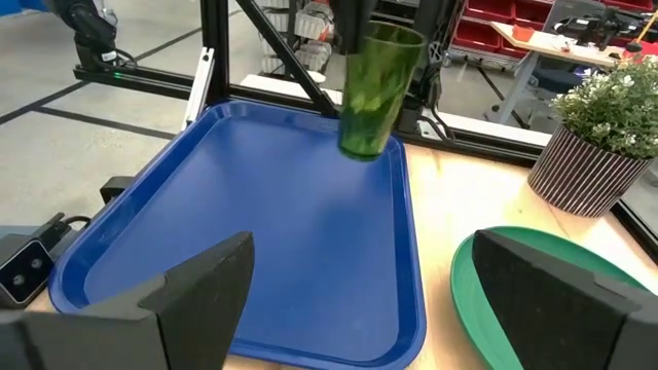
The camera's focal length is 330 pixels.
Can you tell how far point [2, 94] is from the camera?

roughly 225.4 centimetres

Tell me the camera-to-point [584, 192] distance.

roughly 49.6 centimetres

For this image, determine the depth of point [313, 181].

roughly 49.1 centimetres

